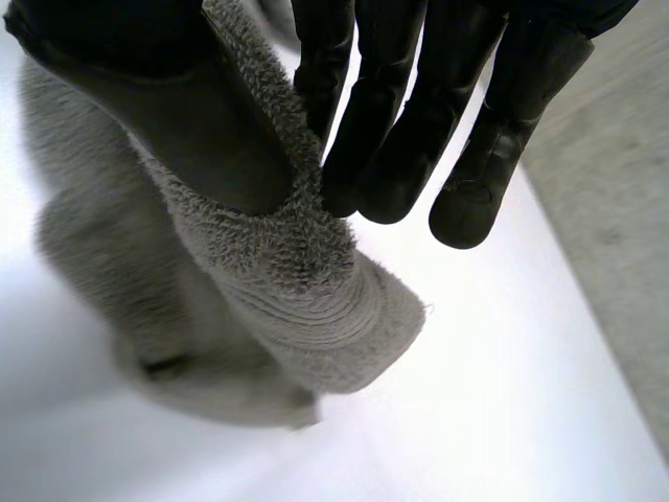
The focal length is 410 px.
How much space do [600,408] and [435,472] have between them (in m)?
0.362

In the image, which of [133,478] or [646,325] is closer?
[133,478]

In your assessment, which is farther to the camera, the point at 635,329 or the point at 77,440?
the point at 635,329

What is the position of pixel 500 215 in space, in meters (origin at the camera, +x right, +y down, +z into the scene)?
(0.234, -0.044, 0.568)

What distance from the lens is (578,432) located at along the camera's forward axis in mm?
465

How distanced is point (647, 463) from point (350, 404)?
54.6 cm

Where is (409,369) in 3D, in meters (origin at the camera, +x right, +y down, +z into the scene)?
(0.062, 0.096, 0.324)

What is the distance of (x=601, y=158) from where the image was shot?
0.628 m

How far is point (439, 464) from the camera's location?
0.998ft

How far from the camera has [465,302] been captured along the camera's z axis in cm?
42.0

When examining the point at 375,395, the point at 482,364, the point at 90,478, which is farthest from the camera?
the point at 482,364

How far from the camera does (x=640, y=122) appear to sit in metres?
0.590

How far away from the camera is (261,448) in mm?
224

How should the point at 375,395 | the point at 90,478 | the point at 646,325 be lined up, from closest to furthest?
the point at 90,478
the point at 375,395
the point at 646,325

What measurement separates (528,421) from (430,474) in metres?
0.166

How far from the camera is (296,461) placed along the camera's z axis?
0.766 feet

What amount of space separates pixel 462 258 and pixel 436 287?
7.7cm

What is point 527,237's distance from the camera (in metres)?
0.599

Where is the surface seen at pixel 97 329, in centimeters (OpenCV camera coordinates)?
(-11.2, 3.9, 19.6)

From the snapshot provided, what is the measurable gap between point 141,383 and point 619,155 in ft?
2.290

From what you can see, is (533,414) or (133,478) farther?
(533,414)

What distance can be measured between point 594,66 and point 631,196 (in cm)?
20.6

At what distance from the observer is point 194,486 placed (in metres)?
0.196
